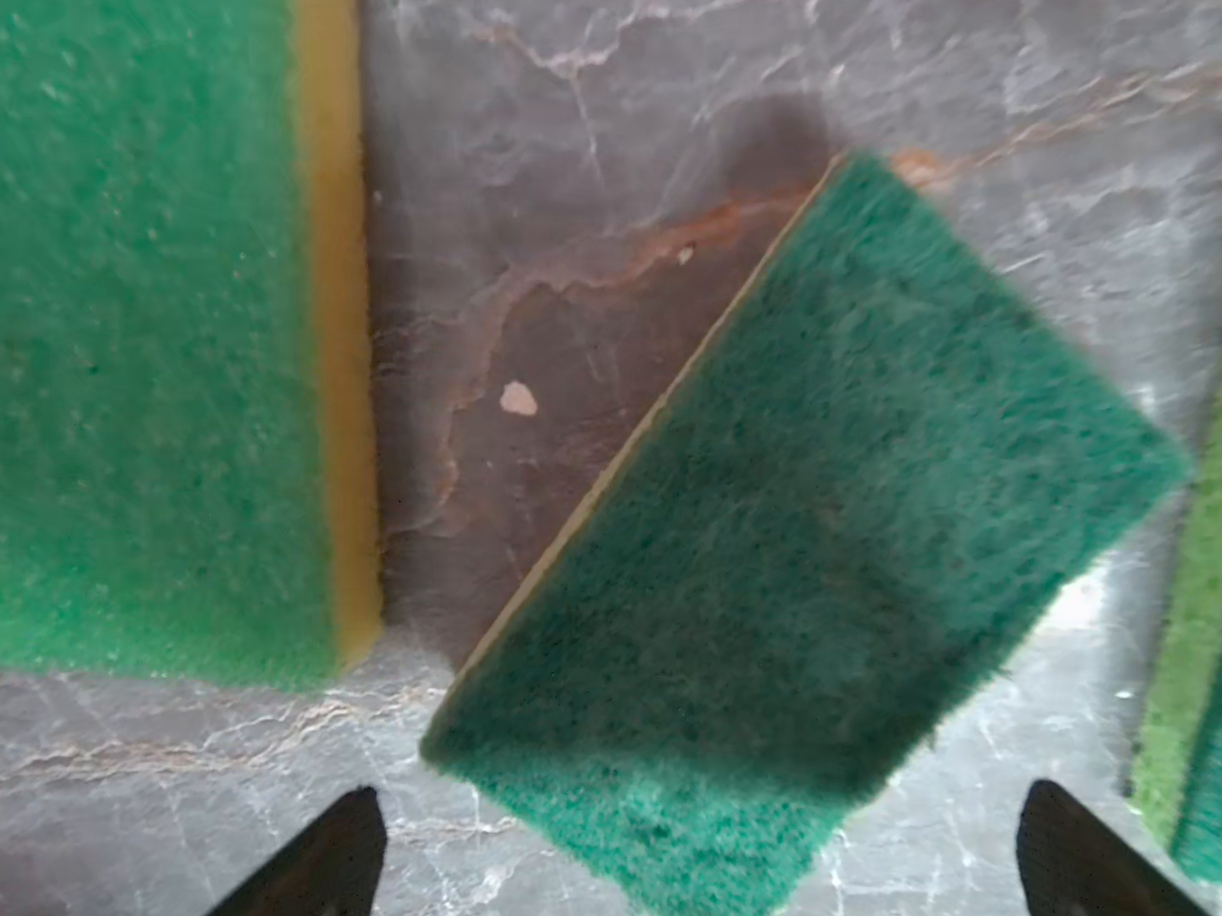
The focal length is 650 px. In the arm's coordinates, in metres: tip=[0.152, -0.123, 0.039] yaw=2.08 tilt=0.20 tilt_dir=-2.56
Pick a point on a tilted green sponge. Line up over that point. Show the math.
Tilted green sponge: at (803, 519)
Where the gripper would land: (695, 754)
Gap right in the image ≈ 0.017 m
Gap up in the image ≈ 0.039 m
Image right, in the arm's axes = (cos(yaw), sin(yaw)) = (cos(2.08), sin(2.08)) = (-0.487, 0.873)
Image up, in the arm's axes = (-sin(yaw), cos(yaw)) = (-0.873, -0.487)
Move = gap right · image right + gap up · image up = 0.017 · (-0.487, 0.873) + 0.039 · (-0.873, -0.487) = (-0.042, -0.004) m
Goal = tip + move = (0.152, -0.123) + (-0.042, -0.004) = (0.110, -0.127) m
Distance to move = √((-0.042)² + (-0.004)²) = 0.042 m
Lined up to begin with (within 0.02 m)? 0.042 ≥ 0.02, so no
